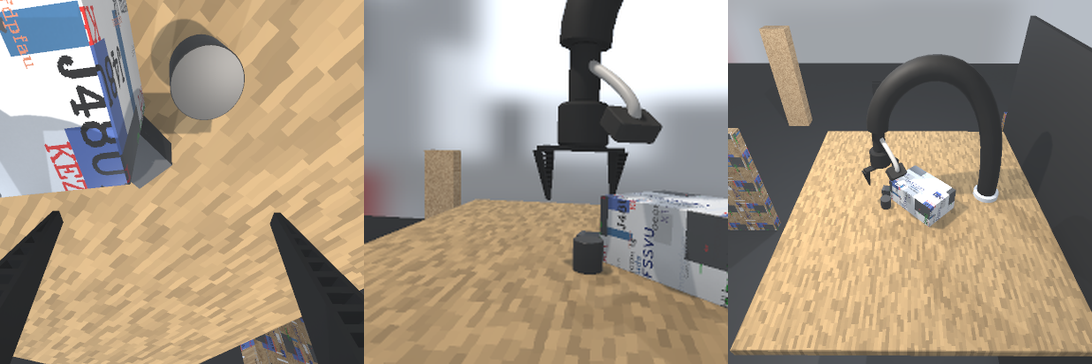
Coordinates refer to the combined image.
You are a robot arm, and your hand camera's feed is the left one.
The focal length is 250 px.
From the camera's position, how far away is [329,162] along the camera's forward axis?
0.652ft

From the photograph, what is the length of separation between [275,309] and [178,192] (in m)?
0.241

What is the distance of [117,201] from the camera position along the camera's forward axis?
0.696ft

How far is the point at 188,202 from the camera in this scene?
0.712ft

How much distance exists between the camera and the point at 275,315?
0.352 metres

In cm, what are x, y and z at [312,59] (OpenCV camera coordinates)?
(7.8, -7.5, 15.1)

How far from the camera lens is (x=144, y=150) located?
149 mm

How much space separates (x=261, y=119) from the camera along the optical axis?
173 mm

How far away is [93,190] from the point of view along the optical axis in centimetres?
20.3

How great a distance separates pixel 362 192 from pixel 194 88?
186mm

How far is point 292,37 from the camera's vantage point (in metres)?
0.142

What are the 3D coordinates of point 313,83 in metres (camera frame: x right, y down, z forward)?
(0.083, -0.064, 0.160)

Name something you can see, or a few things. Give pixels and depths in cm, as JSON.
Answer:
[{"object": "cylinder", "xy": [205, 78], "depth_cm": 11.7}, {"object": "cube", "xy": [150, 155], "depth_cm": 15.1}]

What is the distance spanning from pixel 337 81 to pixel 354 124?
0.037 meters
